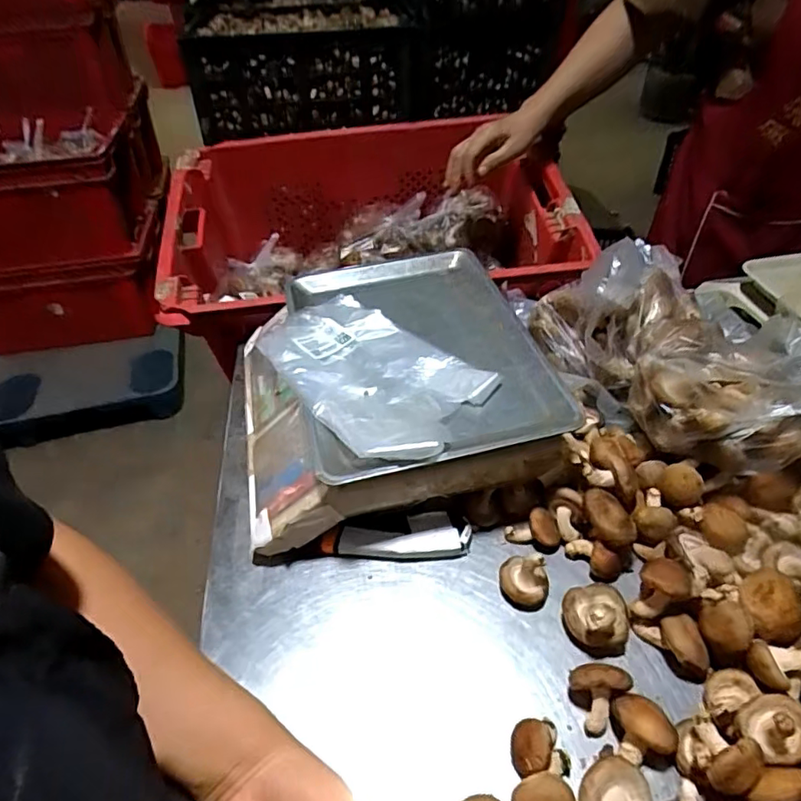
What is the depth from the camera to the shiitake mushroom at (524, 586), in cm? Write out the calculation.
Edges: (529, 554), (529, 611)
Actual size parallel to the image plane ≈ 5.0 cm
Size in pixels = 611 − 554 = 57 px
Focal length ≈ 550 px
Distance from the camera = focal length × actual size ÷ size in pixels = 550 × 5.0 ÷ 57 = 48.2 cm
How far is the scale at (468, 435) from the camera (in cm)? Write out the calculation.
Edges: (251, 517), (583, 416)
Actual size parallel to the image plane ≈ 38.8 cm
Size in pixels = √((583 − 251)² + (517 − 416)²) = 347 px
Distance from the camera = focal length × actual size ÷ size in pixels = 550 × 38.8 ÷ 347 = 61.5 cm
